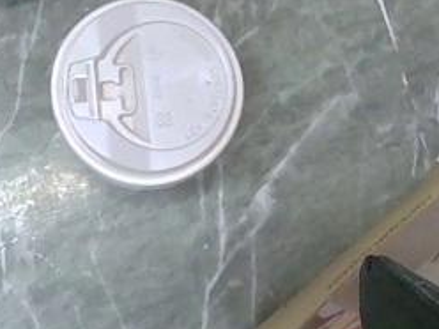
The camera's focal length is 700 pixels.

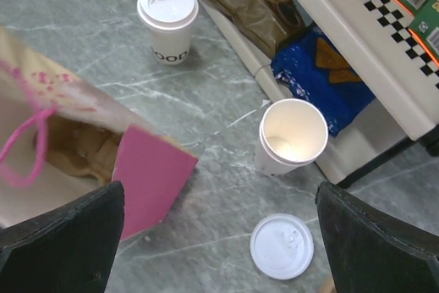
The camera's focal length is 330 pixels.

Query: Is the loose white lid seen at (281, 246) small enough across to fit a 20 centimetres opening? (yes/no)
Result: Yes
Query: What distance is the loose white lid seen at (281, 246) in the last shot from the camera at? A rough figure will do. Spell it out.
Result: Forty-nine centimetres
